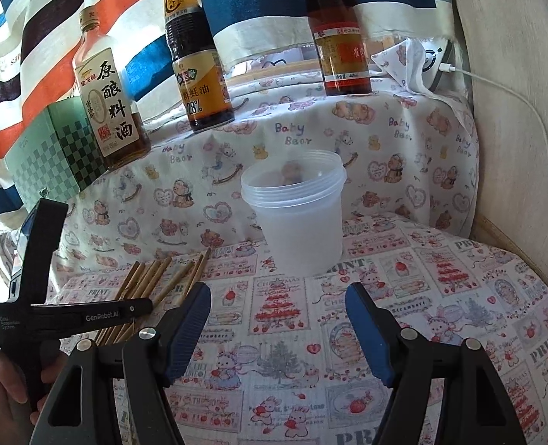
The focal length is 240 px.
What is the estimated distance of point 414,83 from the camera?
23.1cm

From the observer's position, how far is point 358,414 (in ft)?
0.356

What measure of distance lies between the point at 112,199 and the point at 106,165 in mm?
48

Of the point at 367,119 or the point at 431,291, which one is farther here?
the point at 367,119

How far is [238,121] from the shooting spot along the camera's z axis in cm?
25.8

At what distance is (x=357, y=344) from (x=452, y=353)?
107 millimetres

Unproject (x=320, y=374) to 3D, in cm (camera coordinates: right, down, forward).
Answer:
(3.3, 10.9, 14.3)

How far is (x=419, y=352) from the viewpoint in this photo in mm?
59

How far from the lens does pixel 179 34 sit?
0.647ft

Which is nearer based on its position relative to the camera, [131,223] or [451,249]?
[451,249]

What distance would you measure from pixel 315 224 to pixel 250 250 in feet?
0.416

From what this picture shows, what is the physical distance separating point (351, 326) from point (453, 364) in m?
0.122

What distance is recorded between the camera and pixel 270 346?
0.174 metres

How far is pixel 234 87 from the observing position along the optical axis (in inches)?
12.77

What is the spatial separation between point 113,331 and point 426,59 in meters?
0.518

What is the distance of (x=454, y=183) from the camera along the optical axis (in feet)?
0.894

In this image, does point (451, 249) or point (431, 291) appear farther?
point (451, 249)

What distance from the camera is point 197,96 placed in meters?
0.241

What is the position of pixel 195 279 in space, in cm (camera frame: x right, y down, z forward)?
(-9.1, 6.6, 26.0)

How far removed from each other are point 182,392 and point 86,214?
0.279 meters

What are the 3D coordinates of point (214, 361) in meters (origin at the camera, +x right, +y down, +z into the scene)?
(-0.050, 0.116, 0.169)
